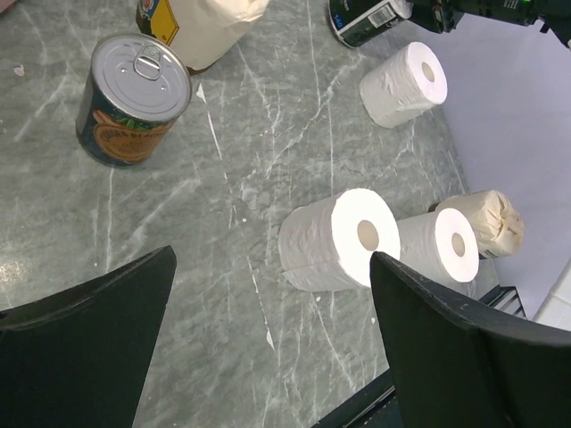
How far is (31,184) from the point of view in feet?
0.98

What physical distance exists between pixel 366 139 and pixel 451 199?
20.1 centimetres

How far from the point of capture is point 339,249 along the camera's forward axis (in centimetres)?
35.6

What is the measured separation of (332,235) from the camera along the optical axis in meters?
0.36

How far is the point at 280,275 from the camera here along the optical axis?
0.43 m

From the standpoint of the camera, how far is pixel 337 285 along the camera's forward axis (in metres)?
0.39

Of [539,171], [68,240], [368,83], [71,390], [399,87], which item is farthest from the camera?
[539,171]

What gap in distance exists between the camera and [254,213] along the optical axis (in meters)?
0.43

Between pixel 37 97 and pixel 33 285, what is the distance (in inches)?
6.71

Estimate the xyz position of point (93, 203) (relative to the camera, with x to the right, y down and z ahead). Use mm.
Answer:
(-179, -12, 325)

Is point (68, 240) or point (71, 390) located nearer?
point (71, 390)

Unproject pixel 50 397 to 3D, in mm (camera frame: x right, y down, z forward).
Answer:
(-49, 38, 73)

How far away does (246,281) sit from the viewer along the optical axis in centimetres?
40.0

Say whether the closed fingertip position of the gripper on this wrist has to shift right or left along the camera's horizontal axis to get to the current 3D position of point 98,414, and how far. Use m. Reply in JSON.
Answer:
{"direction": "left", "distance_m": 0.043}

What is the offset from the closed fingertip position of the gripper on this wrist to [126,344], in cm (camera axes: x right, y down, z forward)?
(-4.3, 2.2, -4.3)

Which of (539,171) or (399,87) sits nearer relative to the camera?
(399,87)

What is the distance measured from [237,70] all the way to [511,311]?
75.4 cm

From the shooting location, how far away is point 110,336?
0.10 meters

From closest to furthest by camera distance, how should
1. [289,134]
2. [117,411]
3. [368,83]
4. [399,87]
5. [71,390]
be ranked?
[71,390]
[117,411]
[289,134]
[399,87]
[368,83]

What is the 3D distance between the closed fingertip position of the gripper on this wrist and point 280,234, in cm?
28.8

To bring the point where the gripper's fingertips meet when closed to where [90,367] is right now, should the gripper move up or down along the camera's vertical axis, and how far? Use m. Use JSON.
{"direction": "down", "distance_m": 0.021}

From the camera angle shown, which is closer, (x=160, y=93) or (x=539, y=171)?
(x=160, y=93)

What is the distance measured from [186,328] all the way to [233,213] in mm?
136

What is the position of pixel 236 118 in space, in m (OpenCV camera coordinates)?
(-0.060, -0.125, 0.444)

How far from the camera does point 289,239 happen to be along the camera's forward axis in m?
0.42

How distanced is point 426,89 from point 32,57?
51.2cm

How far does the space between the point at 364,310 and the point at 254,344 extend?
7.27 inches
